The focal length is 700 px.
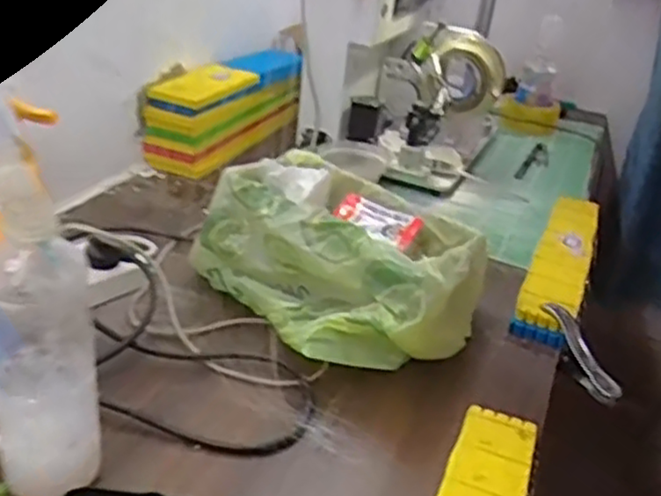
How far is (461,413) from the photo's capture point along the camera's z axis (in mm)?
589

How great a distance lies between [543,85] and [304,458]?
3.172ft

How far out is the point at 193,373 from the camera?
59.0 cm

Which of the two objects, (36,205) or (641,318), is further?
(641,318)

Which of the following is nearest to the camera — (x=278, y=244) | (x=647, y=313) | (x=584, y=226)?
(x=278, y=244)

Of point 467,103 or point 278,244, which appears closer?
point 278,244

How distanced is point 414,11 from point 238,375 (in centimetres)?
68.7

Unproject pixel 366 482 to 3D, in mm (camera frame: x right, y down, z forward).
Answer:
(26, 170, 509)

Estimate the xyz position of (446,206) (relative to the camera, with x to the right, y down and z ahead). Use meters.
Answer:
(0.159, -0.057, 0.962)

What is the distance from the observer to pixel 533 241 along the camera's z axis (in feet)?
2.924

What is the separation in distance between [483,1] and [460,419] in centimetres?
77.9

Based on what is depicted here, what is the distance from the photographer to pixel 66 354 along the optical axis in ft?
1.464

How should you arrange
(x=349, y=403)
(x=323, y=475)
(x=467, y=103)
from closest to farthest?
(x=323, y=475), (x=349, y=403), (x=467, y=103)

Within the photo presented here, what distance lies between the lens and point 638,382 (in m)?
1.563

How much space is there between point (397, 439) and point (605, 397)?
229 mm

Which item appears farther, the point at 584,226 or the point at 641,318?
the point at 641,318

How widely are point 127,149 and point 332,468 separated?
0.581 meters

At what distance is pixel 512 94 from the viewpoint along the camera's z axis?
4.328 ft

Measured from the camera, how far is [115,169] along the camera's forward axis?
0.932m

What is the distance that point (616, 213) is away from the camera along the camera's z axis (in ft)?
4.655

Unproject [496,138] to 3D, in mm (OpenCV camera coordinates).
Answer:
(284, -188, 1201)

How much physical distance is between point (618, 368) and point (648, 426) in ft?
0.462

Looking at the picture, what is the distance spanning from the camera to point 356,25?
3.017 ft
